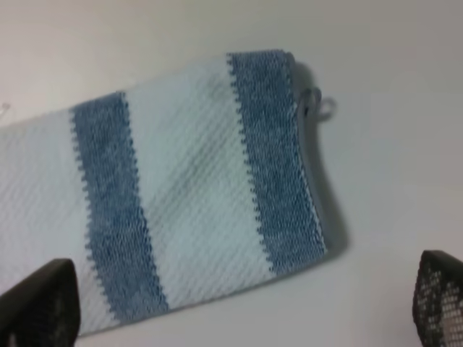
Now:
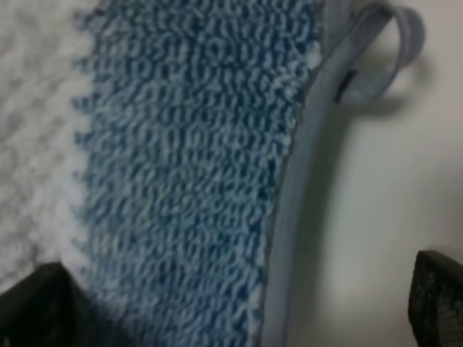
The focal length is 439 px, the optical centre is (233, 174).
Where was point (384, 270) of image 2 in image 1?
[347, 170]
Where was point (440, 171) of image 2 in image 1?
[351, 131]
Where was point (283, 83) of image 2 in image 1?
[289, 113]
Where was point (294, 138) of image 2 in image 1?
[297, 126]
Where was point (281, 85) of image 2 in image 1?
[289, 114]
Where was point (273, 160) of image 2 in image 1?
[294, 133]
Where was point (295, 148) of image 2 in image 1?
[299, 129]
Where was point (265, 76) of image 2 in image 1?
[284, 113]
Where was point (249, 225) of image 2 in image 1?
[293, 153]
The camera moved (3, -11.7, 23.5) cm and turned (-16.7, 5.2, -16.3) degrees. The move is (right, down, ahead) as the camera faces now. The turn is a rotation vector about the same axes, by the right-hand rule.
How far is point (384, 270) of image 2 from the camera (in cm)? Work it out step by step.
In image 1: (347, 170)
Lens distortion: small
Without the rotation = (347, 170) rotated by (16.7, -5.2, 16.3) degrees = (324, 69)
Shift in y = 69 − 270 = -201 px
Pixels from centre = 69 − 174 = -105 px
Depth = (focal length × move down − pixels from centre × move ahead) / shift = (439 × (-11.7) − (-105) × 23.5) / (-201) = (-5136.3 − (-2467.5)) / (-201) = -2668.8 / (-201) = 13.3 cm
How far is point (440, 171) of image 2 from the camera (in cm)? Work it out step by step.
In image 1: (351, 131)
Lens distortion: small
Without the rotation = (351, 131) rotated by (16.7, -5.2, 16.3) degrees = (342, 30)
Shift in y = 30 − 171 = -141 px
Pixels from centre = 30 − 174 = -144 px
Depth = (focal length × move down − pixels from centre × move ahead) / shift = (439 × (-11.7) − (-144) × 23.5) / (-141) = (-5136.3 − (-3384)) / (-141) = -1752.3 / (-141) = 12.4 cm
